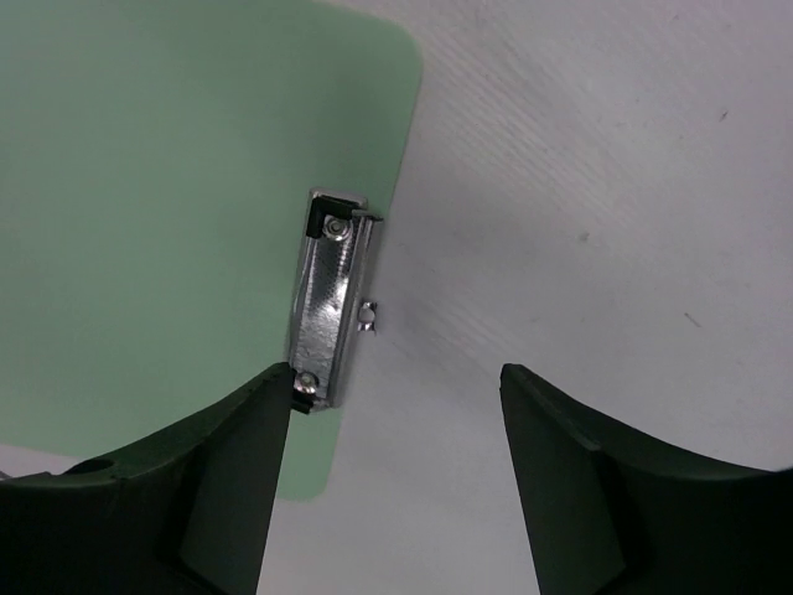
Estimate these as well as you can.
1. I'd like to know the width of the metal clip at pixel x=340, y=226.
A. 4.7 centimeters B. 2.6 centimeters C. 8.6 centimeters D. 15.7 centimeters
B
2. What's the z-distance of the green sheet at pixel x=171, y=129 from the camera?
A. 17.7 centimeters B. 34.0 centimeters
A
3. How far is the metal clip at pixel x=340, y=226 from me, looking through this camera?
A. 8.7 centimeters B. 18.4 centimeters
B
